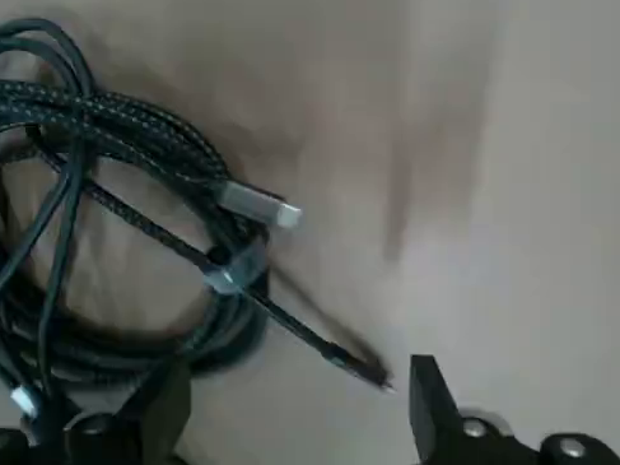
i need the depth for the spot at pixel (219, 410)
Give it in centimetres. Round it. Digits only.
23
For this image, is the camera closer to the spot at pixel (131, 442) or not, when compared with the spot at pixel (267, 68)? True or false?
True.
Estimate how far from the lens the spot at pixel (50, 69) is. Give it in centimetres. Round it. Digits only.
19
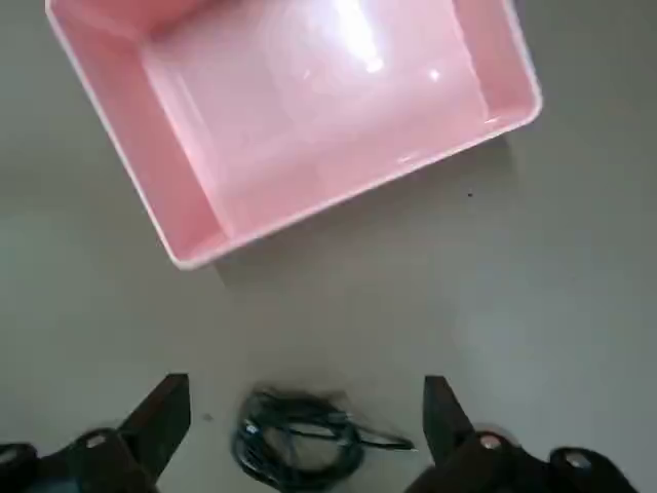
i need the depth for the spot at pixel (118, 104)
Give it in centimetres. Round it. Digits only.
34
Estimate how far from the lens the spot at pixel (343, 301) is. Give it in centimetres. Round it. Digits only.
44
